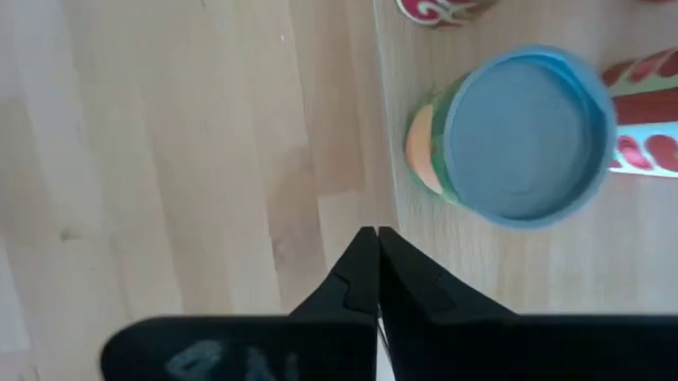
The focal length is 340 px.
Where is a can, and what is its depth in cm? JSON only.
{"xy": [510, 141], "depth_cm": 12.3}
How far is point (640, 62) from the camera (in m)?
0.165
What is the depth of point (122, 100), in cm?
29.8
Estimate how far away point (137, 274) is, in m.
0.315
